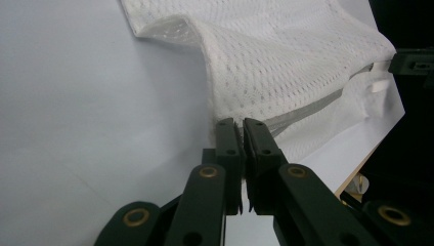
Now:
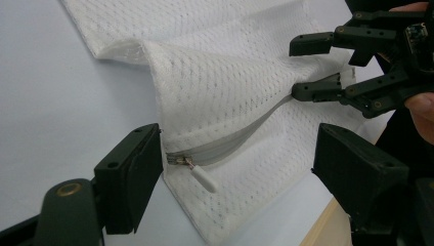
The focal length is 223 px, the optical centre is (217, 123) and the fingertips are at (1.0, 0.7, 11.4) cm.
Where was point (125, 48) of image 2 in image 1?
[166, 26]
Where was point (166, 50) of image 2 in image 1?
[213, 30]
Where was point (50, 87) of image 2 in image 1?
[93, 60]
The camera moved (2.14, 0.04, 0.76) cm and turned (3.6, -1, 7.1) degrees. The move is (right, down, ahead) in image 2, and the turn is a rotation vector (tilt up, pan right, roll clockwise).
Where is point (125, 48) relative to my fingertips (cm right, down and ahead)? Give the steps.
In image 1: (166, 26)
Lens distortion: small
With the camera's turn undone = (166, 26) rotated by (-3.6, 1, -7.1) degrees = (161, 49)
Disparity in x = 161 - 125 = 36 px
Pixels from centre = 161 - 217 = -56 px
Depth = (focal length * move right - pixels from centre * move ahead) / disparity = (223 * 2.14 - (-56) * 0.76) / 36 = (477.22 - (-42.56)) / 36 = 519.78 / 36 = 14.4 cm
Right of the camera = (x - centre x) * depth / focal length = (125 - 217) * 14.4 / 223 = -5.9 cm
Down from the camera = (y - centre y) * depth / focal length = (48 - 123) * 14.4 / 223 = -4.8 cm
From the fingertips = (right, down, depth) - fingertips = (-5.9, -4.8, 14.4) - (1.0, 0.7, 11.4) = (-6.9, -5.5, 3.0) cm
Would closing now pinch that exact spot? no
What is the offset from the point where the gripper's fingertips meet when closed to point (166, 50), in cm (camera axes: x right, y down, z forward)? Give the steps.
In image 1: (213, 30)
Lens distortion: small
With the camera's turn undone = (213, 30) rotated by (-3.6, 1, -7.1) degrees = (207, 47)
Disparity in x = 207 - 166 = 41 px
Pixels from centre = 207 - 217 = -10 px
Depth = (focal length * move right - pixels from centre * move ahead) / disparity = (223 * 2.14 - (-10) * 0.76) / 41 = (477.22 - (-7.6)) / 41 = 484.82 / 41 = 11.8 cm
Right of the camera = (x - centre x) * depth / focal length = (166 - 217) * 11.8 / 223 = -2.7 cm
Down from the camera = (y - centre y) * depth / focal length = (50 - 123) * 11.8 / 223 = -3.9 cm
From the fingertips = (right, down, depth) - fingertips = (-2.7, -3.9, 11.8) - (1.0, 0.7, 11.4) = (-3.7, -4.6, 0.4) cm
Would closing now pinch that exact spot? no
